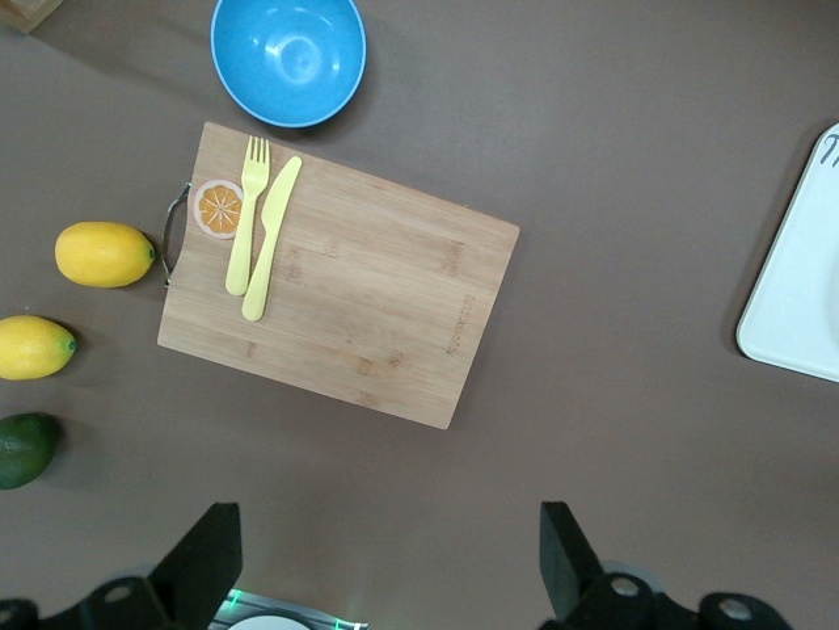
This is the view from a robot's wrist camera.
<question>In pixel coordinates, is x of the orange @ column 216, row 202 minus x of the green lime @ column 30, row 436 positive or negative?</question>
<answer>positive</answer>
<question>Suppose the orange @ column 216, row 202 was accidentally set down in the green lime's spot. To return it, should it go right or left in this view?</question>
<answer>right</answer>
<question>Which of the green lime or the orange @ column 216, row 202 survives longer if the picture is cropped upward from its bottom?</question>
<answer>the orange</answer>
